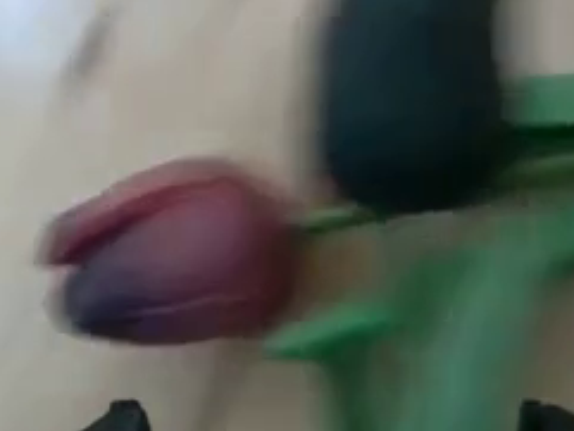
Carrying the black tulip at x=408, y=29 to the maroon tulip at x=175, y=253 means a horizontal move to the left in the frame.
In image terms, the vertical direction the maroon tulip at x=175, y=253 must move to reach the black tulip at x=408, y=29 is up.
